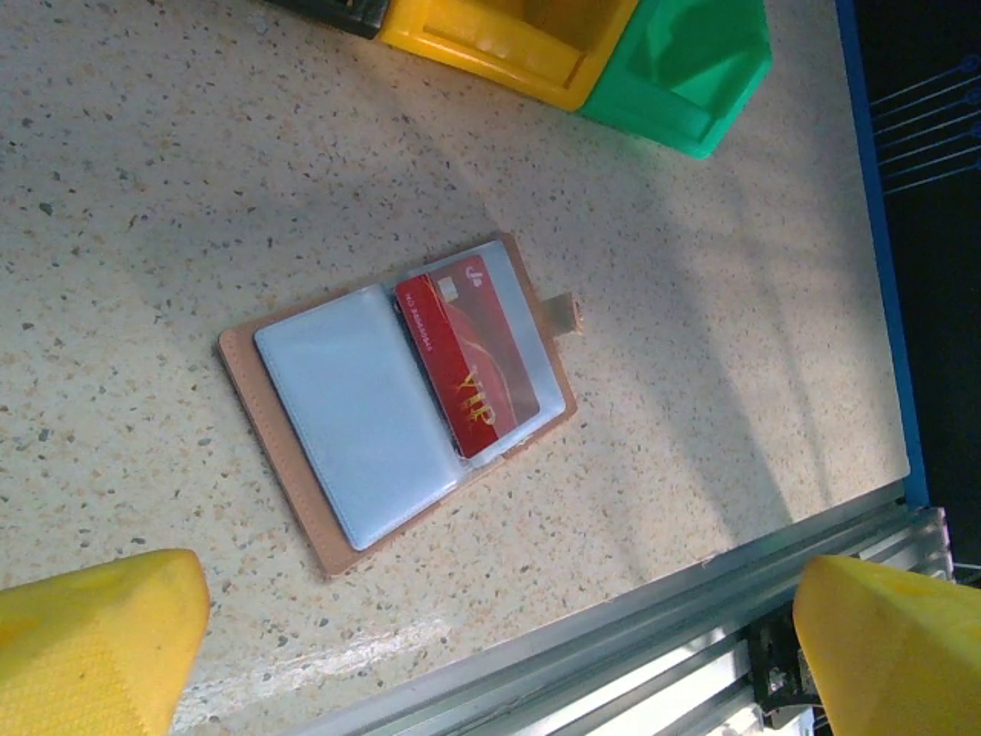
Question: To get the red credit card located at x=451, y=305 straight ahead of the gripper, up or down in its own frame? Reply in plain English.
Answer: Go down.

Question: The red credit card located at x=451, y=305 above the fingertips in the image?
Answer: Yes.

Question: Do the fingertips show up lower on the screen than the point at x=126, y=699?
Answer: No.

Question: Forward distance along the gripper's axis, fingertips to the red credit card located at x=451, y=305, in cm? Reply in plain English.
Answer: Approximately 19.2 centimeters.

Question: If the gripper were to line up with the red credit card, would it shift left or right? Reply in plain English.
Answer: From what I can see, left.

